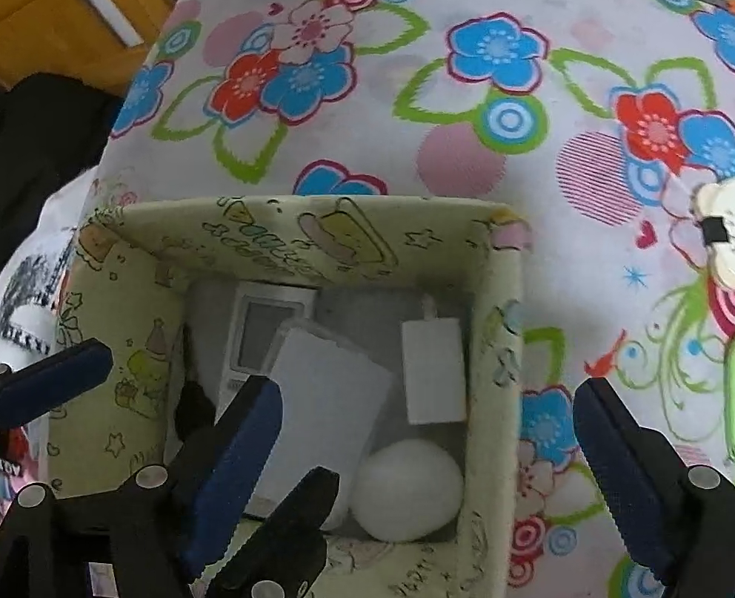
**distance from camera to pixel 350,522? Tell me briefly.**
Roughly 20.3 centimetres.

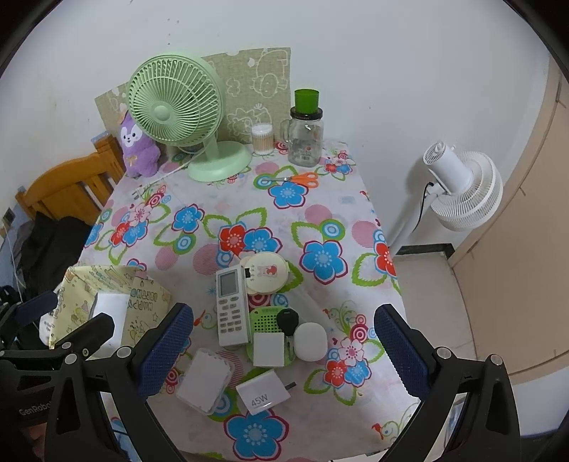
**distance from camera to pixel 225,242? Tell me briefly.**
Roughly 38.7 centimetres.

